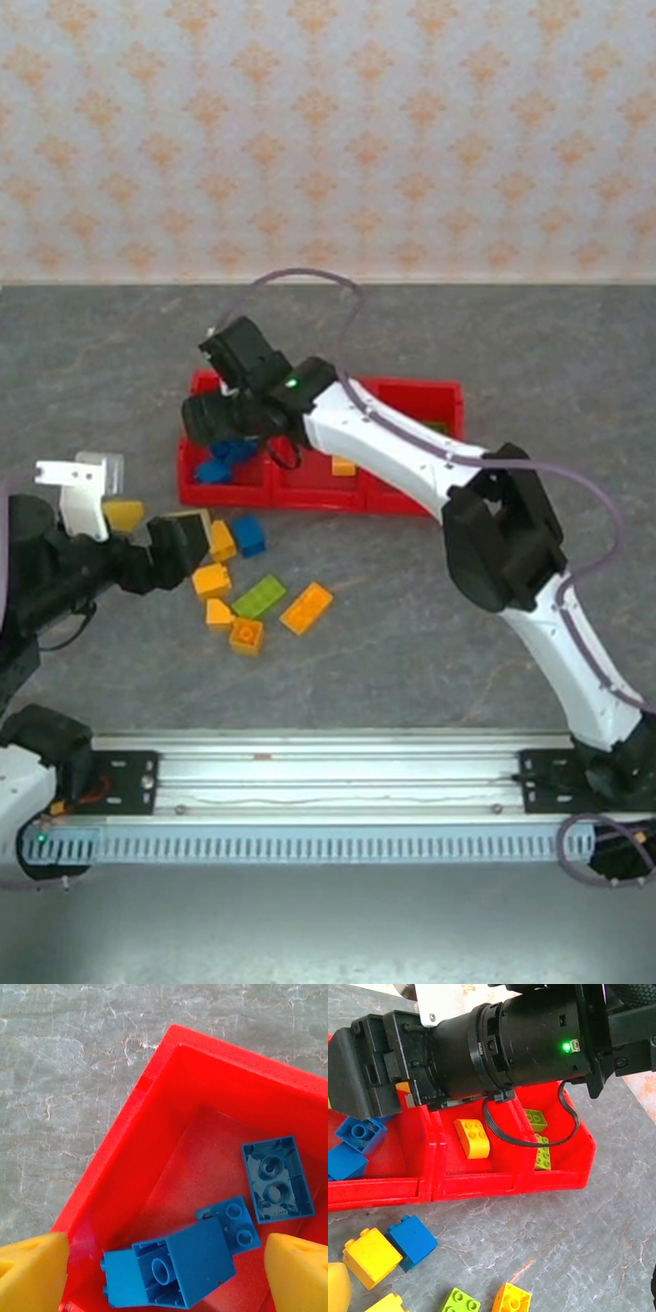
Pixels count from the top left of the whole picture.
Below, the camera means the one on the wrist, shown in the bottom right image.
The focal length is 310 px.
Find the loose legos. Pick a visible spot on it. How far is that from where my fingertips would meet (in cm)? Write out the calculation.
Where the fingertips would meet: pixel (498, 1277), depth: about 9.4 cm
Loose legos: pixel (412, 1240), depth: about 29.4 cm
Ahead = object depth - fingertip depth = 29.4 - 9.4 = 20.0 cm
Right of the fingertips: about -7.9 cm
Down from the fingertips: about 4.0 cm
Straight-line distance = sqrt(ahead^2 + right^2 + down^2) = sqrt(20.0^2 + (-7.9)^2 + 4.0^2) = 21.9 cm
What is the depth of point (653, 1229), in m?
0.532
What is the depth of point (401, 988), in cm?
21.3
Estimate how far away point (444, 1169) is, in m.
0.324
